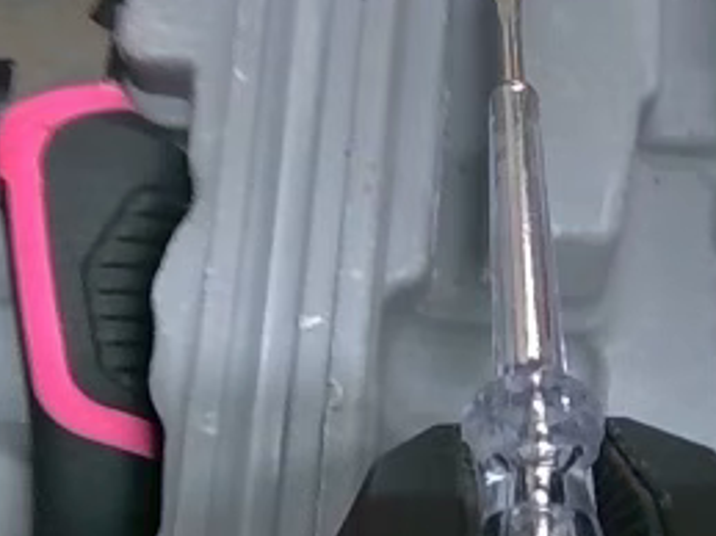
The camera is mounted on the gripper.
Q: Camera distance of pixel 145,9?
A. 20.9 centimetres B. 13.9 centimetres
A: B.
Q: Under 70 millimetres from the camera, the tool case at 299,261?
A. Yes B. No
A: B.
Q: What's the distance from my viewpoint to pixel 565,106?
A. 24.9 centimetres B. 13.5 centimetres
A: B.
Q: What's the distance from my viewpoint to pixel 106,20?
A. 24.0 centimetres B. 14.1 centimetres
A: B.
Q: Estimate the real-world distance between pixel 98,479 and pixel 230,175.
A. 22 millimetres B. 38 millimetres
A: B.
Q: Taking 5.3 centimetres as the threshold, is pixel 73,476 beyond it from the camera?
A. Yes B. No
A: A.
